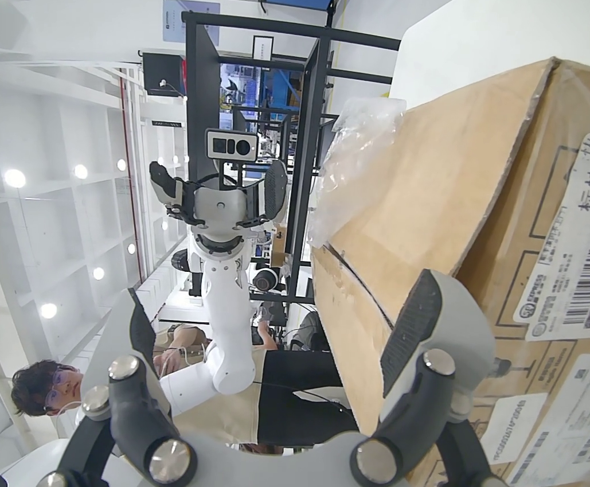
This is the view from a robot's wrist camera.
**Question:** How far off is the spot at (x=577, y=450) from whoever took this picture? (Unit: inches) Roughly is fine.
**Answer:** roughly 6 in

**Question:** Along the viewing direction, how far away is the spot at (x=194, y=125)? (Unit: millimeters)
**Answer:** roughly 770 mm

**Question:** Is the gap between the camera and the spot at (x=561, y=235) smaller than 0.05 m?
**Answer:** nope

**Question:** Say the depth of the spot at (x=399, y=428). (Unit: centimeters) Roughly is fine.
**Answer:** roughly 6 cm

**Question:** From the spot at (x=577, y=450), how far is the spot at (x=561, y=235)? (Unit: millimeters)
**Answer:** roughly 146 mm

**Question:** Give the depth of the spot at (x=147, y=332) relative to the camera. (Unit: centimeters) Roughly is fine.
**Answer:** roughly 9 cm

